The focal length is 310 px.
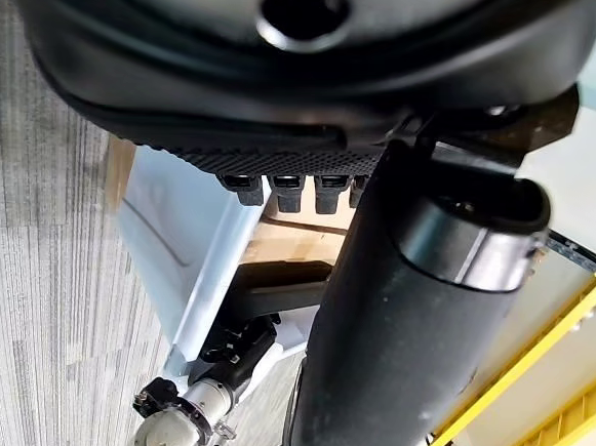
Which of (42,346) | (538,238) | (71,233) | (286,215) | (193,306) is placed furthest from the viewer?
(42,346)

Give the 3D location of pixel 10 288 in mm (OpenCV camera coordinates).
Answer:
(-562, 130, 643)

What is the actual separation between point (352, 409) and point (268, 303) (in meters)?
0.360

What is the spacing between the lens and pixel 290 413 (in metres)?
0.102

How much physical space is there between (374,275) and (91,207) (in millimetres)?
738

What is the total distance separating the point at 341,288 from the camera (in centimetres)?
6.7

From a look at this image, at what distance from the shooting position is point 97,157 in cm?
61.3

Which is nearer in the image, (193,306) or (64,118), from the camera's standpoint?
(193,306)

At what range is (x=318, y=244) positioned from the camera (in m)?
0.507

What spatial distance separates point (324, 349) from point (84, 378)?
1090mm

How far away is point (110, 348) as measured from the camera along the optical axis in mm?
894

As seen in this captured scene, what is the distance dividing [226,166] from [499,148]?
0.072 meters

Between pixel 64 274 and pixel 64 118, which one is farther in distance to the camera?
pixel 64 274

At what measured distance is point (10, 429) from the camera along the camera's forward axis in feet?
2.684

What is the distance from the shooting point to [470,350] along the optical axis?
5.9cm

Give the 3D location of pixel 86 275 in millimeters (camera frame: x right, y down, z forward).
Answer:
(-474, 119, 734)

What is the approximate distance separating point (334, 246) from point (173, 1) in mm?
510

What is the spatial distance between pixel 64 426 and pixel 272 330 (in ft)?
3.117

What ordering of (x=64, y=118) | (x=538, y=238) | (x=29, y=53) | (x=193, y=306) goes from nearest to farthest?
(x=538, y=238) < (x=193, y=306) < (x=29, y=53) < (x=64, y=118)

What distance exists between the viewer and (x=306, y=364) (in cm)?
8.4

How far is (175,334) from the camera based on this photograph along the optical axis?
0.340 meters

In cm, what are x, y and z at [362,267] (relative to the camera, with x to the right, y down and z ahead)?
(1.3, 0.9, 6.1)

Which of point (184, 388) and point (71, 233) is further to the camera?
point (71, 233)
